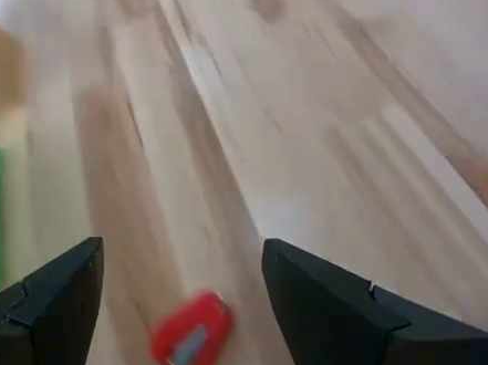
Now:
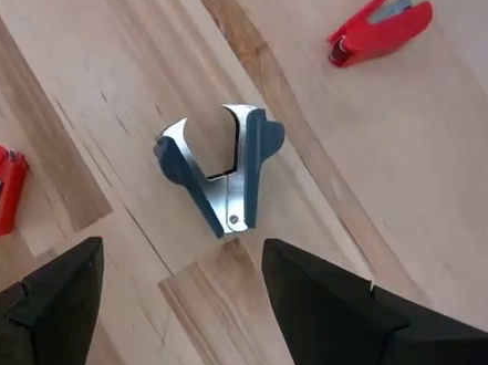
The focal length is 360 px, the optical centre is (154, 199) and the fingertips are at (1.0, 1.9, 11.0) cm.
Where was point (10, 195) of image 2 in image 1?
[211, 348]
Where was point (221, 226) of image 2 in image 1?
out of view
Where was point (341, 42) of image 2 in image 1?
out of view
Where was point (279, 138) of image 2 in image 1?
out of view
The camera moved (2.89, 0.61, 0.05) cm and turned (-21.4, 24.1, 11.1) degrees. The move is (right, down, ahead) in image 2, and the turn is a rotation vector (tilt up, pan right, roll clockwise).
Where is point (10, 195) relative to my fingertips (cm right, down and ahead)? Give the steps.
Same point in image 1: (211, 348)
Lens distortion: small
Without the rotation = (211, 348) rotated by (21.4, -24.1, -11.1) degrees = (71, 207)
Parallax in x = 71 - 10 = 61 px
Pixels from centre = 71 - 154 = -83 px
Depth = (focal length · move right - pixels from centre · move ahead) / parallax = (360 · 2.89 - (-83) · 0.05) / 61 = (1040.4 - (-4.15)) / 61 = 1044.55 / 61 = 17.1 cm
Right of the camera = (x - centre x) · depth / focal length = (10 - 154) · 17.1 / 360 = -6.8 cm
Down from the camera = (y - centre y) · depth / focal length = (195 - 199) · 17.1 / 360 = -0.2 cm
Offset = (right, down, depth) - fingertips = (-6.8, -0.2, 17.1) - (1.0, 1.9, 11.0) = (-7.8, -2.1, 6.1) cm
Between the fingers? no
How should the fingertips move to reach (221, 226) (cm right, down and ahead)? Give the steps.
Same point in image 1: out of view, so can't triangulate
Estimated depth ≈ 15.8 cm
Right of the camera = (x - centre x) · depth / focal length = (221 - 154) · 15.8 / 360 = 2.9 cm
Down from the camera = (y - centre y) · depth / focal length = (226 - 199) · 15.8 / 360 = 1.2 cm
Offset = (right, down, depth) - fingertips = (2.9, 1.2, 15.8) - (1.0, 1.9, 11.0) = (1.9, -0.7, 4.8) cm
Between the fingers? no
